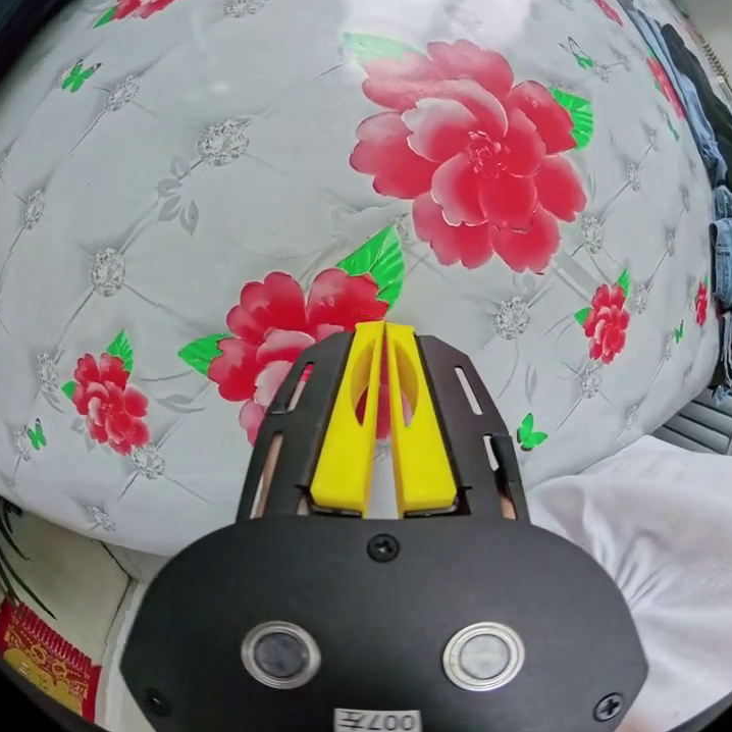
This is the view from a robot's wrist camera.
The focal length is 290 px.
is the camera less than 10 in away from the point at x=541, y=258
Yes or no?
Answer:
Yes
i need the depth for the point at x=189, y=131
(in inches) Leave out the unit.
Answer:
5.1
Let me know the depth of the point at x=429, y=175. (in inches) Leave out the unit.
Answer:
6.3
Camera-to-point at x=325, y=292 range? (in inches) Leave out the unit.
Answer:
6.8
From this vantage point, how far off is the point at x=284, y=329? (in inches) Leave out the unit.
Answer:
7.0
I want to know how far the point at x=180, y=494 is from the point at x=429, y=175. (in inches) Leave out the unit.
Answer:
12.1
